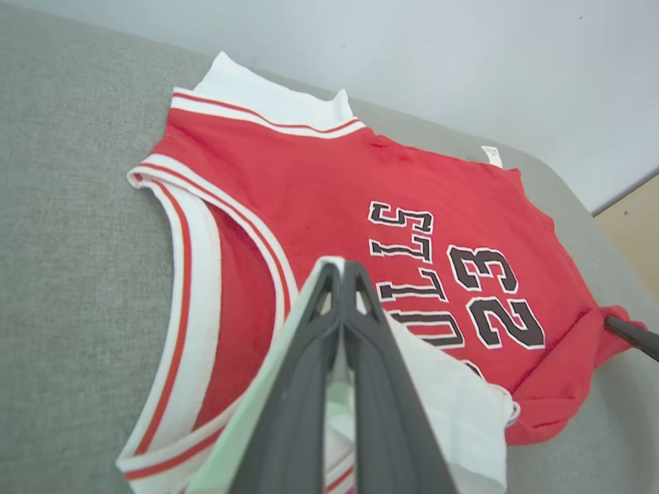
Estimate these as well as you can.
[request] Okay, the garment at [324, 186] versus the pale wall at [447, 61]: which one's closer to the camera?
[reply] It looks like the garment is nearer.
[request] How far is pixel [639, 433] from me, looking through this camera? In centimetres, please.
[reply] About 28.7 centimetres.
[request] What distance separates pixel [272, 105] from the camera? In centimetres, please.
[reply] Pixel [272, 105] sits about 27.5 centimetres away.
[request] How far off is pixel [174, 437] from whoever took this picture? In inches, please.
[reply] 5.2 inches from the camera.
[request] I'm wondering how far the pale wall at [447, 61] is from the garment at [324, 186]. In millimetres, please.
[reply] They're about 459 millimetres apart.
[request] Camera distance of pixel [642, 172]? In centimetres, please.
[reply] Somewhere near 112.1 centimetres.
